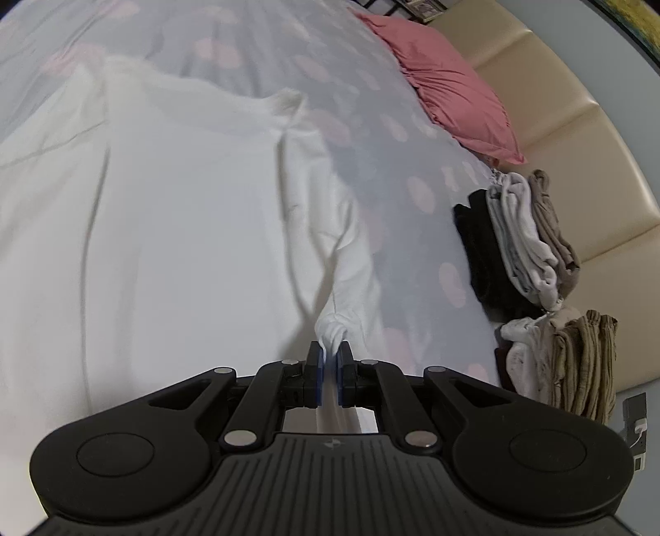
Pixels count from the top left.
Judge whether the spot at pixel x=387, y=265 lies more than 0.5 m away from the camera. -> no
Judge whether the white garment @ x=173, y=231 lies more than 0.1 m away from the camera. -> yes
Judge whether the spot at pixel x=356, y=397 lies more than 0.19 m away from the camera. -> no
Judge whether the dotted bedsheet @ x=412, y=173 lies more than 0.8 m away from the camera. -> no
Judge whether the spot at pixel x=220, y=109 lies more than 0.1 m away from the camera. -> yes
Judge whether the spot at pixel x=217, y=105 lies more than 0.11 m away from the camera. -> yes
